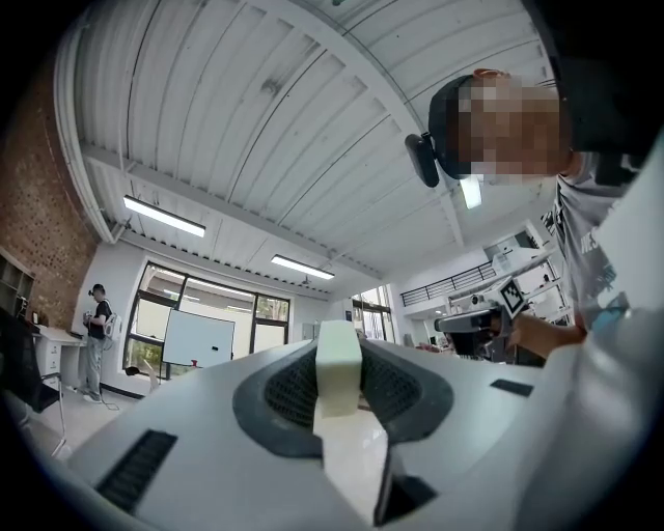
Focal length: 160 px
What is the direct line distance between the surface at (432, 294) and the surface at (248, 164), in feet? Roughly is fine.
30
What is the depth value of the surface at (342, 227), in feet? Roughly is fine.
8
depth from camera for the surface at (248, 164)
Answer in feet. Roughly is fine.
4
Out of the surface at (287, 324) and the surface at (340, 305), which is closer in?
surface at (287, 324)
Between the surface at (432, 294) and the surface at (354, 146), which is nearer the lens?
surface at (354, 146)
